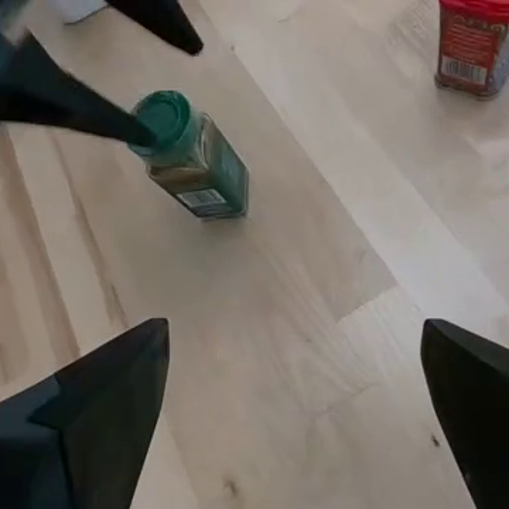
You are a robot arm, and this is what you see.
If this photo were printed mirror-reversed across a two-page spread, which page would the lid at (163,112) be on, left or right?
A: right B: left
A
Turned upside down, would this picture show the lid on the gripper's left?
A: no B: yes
A
